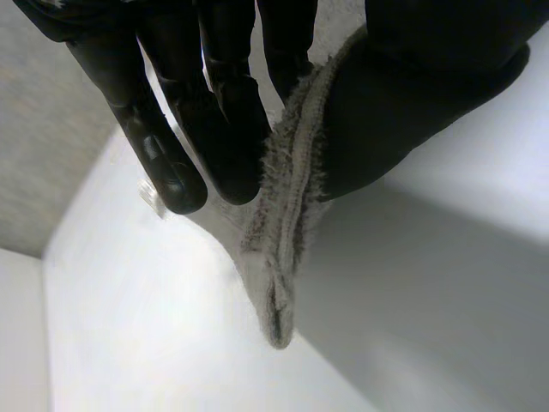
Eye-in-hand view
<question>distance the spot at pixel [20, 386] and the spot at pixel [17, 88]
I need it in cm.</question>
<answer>Looks like 48.0 cm.</answer>
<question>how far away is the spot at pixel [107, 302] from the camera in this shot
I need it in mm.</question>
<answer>The camera is 395 mm from the spot at pixel [107, 302].</answer>
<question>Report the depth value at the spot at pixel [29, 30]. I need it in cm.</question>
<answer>The depth is 56.3 cm.</answer>
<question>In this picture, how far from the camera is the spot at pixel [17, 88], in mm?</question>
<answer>576 mm from the camera.</answer>
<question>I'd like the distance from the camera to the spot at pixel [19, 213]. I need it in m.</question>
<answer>0.635 m or so.</answer>
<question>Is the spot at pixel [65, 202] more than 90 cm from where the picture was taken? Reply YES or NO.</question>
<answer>NO</answer>
